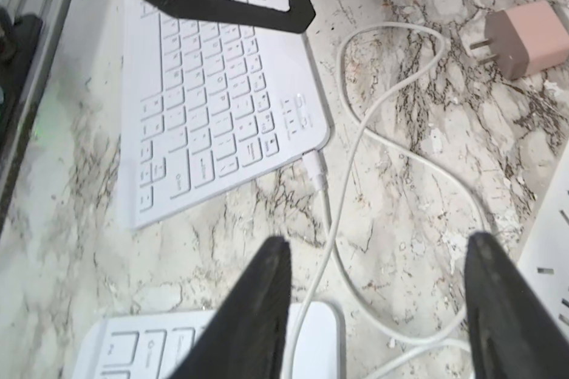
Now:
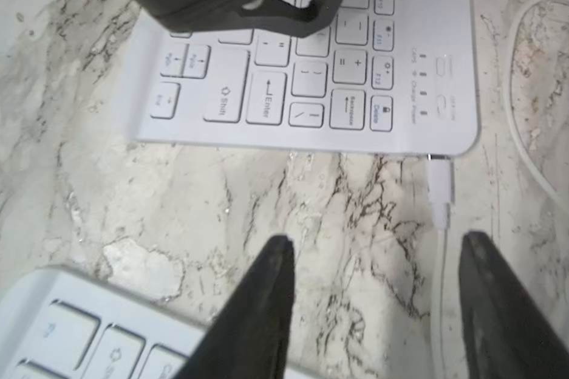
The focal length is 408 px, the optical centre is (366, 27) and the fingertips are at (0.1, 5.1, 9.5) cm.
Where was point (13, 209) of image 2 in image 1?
[76, 301]
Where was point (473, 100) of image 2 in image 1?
[322, 110]
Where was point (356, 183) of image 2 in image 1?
[268, 191]
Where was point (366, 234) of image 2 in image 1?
[280, 216]
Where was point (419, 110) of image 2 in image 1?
[291, 131]
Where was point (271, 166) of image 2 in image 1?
[217, 205]
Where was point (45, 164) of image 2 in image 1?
[88, 269]
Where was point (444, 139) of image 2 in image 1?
[310, 140]
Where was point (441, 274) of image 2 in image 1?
[328, 215]
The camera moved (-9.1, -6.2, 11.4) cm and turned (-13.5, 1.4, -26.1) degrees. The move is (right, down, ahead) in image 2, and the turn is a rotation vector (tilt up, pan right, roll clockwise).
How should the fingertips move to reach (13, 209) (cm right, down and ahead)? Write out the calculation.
Same point in image 1: (76, 301)
Lens distortion: small, but non-square pixels can throw off triangulation
Depth by eye ≈ 15.4 cm
Right of the camera ≈ -13.4 cm
Down from the camera ≈ 6.4 cm
Offset = (right, down, depth) - fingertips = (-13.4, 6.4, 15.4) - (0.1, 5.1, 9.5) = (-13.5, 1.3, 5.9) cm
Between the fingers? no
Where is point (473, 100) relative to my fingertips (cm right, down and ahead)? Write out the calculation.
Same point in image 1: (322, 110)
Lens distortion: small
With the camera's turn undone = (322, 110) rotated by (13.5, -1.4, 26.1) degrees = (303, -14)
Disparity in x = 303 - 473 = -170 px
Pixels from centre = 303 - 366 = -63 px
Depth = (focal length · move right - pixels from centre · move ahead) / disparity = (408 · (-9.1) - (-63) · 11.4) / (-170) = (-3712.8 - (-718.2)) / (-170) = -2994.6 / (-170) = 17.6 cm
Right of the camera ≈ 4.6 cm
Down from the camera ≈ 2.9 cm
Offset = (right, down, depth) - fingertips = (4.6, 2.9, 17.6) - (0.1, 5.1, 9.5) = (4.5, -2.2, 8.1) cm
Between the fingers? no
